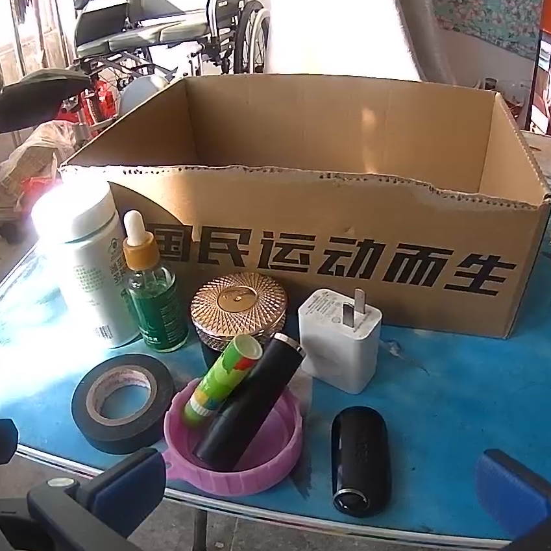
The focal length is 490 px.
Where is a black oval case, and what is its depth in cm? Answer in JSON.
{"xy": [361, 460], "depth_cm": 25.0}
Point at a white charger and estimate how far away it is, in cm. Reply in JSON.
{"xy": [341, 340], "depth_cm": 27.0}
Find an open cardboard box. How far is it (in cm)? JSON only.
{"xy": [344, 256], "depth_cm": 29.9}
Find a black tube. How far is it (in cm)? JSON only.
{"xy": [250, 405], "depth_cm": 24.9}
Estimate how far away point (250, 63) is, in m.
1.423
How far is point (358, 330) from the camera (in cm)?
26.9
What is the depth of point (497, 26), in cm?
163.4
